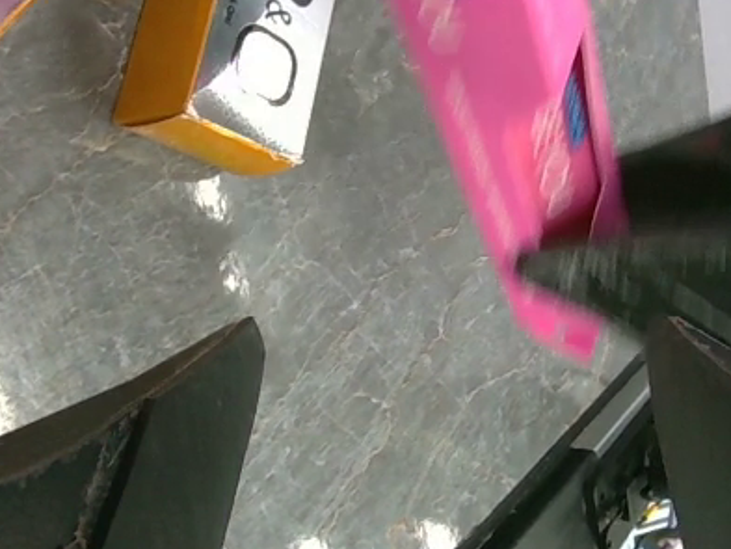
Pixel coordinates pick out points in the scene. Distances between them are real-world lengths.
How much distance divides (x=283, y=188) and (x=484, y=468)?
0.679 ft

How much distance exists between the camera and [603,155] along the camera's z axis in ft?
0.69

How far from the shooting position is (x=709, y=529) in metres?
0.11

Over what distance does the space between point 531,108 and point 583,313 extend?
7.6 cm

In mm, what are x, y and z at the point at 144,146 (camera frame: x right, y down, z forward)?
(-75, -44, 258)

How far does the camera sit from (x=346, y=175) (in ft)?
1.08

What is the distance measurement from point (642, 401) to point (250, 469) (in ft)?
1.23

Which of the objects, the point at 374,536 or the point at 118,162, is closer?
the point at 118,162

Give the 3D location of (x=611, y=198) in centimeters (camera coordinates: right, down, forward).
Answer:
(7.7, -2.4, 22.1)

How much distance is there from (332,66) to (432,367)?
0.16 metres

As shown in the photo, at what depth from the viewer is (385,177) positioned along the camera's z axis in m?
0.35

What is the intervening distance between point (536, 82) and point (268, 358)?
17.6cm

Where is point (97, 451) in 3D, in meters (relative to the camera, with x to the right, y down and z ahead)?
(-0.030, 0.020, 0.089)

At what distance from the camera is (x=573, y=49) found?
6.66 inches

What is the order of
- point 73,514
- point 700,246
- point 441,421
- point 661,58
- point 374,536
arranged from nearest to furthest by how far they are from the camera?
point 73,514 → point 700,246 → point 374,536 → point 441,421 → point 661,58

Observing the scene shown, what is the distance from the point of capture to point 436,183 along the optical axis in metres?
0.37

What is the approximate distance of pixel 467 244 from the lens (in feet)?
1.30

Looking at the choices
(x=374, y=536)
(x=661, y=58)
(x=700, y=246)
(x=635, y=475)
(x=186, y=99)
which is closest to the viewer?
(x=700, y=246)

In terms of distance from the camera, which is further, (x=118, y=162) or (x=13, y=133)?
(x=118, y=162)

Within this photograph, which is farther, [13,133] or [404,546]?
[404,546]

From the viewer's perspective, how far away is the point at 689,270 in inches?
7.56

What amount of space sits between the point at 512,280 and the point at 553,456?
0.29 meters

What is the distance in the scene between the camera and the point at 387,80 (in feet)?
1.13
